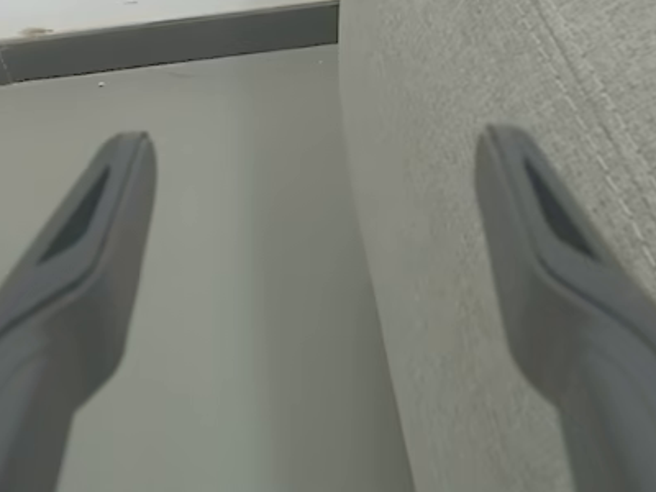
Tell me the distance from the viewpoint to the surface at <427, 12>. 28.5 centimetres.
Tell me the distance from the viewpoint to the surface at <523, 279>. 9.3 centimetres.
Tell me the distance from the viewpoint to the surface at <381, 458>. 51.0 centimetres.
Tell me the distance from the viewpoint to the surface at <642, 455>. 7.3 centimetres.
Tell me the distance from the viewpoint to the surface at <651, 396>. 7.7 centimetres.
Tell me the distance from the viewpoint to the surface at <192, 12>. 69.2 centimetres.
